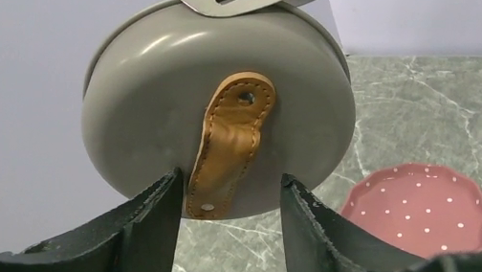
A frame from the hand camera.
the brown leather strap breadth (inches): 0.7
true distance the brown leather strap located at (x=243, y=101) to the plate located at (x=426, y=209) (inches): 19.4
